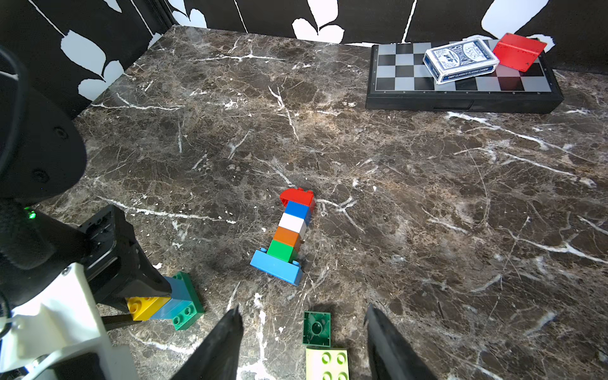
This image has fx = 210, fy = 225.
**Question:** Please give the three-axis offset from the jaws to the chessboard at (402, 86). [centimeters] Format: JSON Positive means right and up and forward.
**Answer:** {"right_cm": 18, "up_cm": 8, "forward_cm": 36}

